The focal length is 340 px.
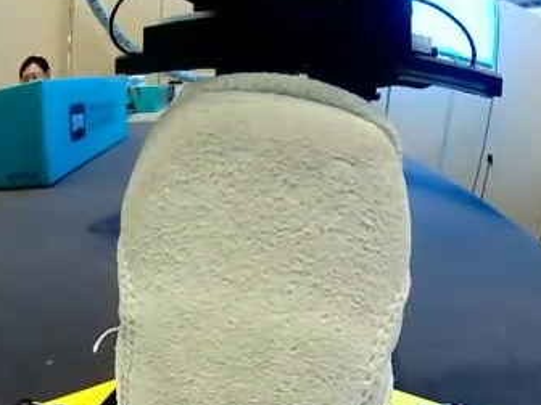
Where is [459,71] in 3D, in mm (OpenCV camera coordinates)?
(62, -45, 94)

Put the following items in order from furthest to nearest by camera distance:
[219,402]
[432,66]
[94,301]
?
[94,301] → [432,66] → [219,402]

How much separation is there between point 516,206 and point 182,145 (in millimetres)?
2832

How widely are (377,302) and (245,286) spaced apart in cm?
2.7

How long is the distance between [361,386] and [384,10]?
0.097 meters

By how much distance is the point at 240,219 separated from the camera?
6.6 centimetres

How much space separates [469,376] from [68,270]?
26.3 centimetres

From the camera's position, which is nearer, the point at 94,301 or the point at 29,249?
the point at 94,301

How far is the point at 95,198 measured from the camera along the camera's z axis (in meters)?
0.340

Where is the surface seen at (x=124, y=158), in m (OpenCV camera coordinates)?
(-0.236, -0.079, 0.522)

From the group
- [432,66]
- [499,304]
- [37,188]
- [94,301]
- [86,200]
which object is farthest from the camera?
[37,188]

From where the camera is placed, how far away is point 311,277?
0.065 m

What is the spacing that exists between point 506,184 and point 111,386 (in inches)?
107.48

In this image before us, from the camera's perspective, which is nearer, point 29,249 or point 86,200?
point 29,249

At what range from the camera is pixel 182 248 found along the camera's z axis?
2.60 inches

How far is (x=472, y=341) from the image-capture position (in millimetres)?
171

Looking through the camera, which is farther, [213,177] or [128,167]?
[128,167]

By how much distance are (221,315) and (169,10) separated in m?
2.630

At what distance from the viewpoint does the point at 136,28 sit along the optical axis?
219.5cm

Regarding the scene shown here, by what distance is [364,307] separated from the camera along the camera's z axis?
0.065 metres

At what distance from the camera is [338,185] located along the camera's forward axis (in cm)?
6.6

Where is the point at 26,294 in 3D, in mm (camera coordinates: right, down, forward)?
(-157, 54, 173)

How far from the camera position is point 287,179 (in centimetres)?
6.6
